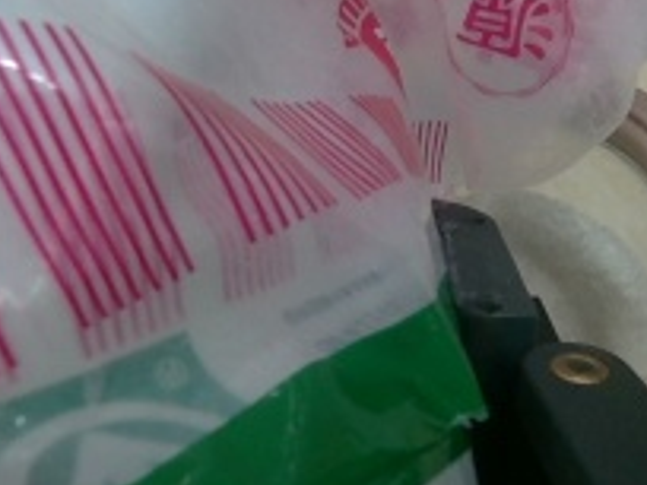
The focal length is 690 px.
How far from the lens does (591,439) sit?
0.195ft

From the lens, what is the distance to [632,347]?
192 mm

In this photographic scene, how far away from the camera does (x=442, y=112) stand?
0.130 m

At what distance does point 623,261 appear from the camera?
20.2 cm

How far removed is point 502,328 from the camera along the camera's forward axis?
77 millimetres

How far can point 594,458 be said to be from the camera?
0.057 metres
